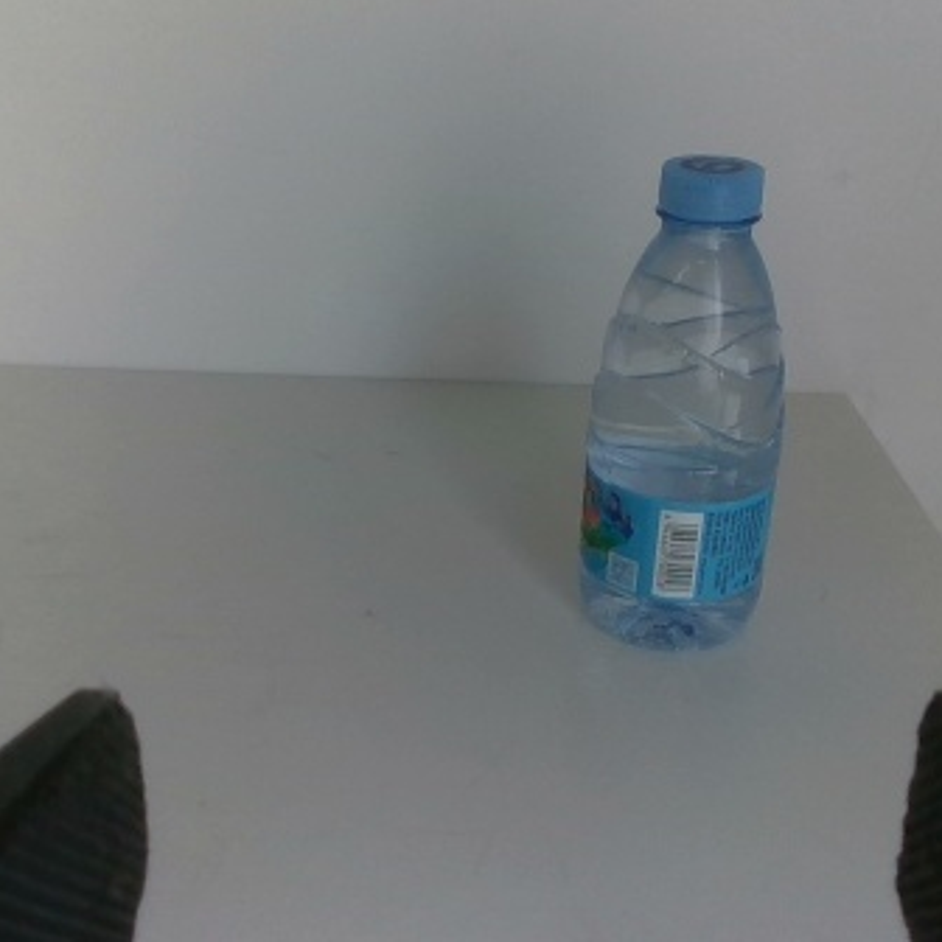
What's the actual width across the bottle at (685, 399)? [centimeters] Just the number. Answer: 6.2
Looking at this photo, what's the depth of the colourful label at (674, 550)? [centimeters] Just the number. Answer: 42.5
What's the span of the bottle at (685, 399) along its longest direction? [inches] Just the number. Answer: 6.5
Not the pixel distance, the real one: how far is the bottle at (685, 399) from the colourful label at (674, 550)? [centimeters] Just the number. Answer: 5.3
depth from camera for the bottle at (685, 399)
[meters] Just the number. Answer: 0.407
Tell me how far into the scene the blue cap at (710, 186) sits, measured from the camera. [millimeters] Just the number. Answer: 384
